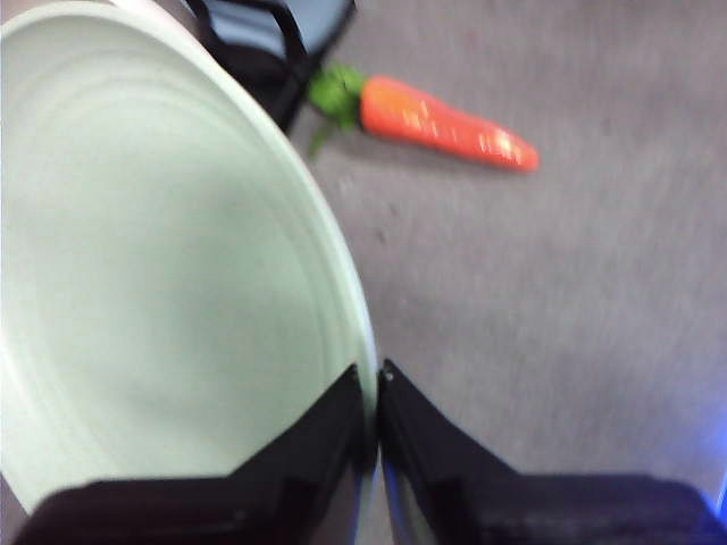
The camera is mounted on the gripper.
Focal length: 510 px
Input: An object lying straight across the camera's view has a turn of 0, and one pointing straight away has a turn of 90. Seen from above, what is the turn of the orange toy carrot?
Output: approximately 31°
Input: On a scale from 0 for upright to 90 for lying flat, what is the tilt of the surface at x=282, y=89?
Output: approximately 79°
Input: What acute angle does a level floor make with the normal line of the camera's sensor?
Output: approximately 67°
